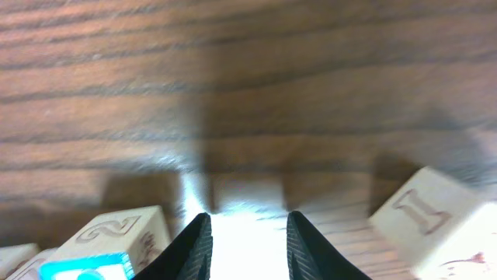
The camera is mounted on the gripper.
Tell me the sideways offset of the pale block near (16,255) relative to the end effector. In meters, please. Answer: It comes to 0.096m left.
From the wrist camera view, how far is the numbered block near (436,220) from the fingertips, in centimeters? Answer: approx 6.2cm
